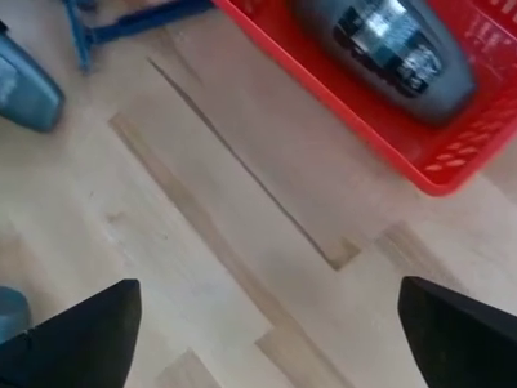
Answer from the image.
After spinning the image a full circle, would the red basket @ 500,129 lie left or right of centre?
Right.

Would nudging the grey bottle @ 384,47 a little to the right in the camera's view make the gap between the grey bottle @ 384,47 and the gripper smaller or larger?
Larger.

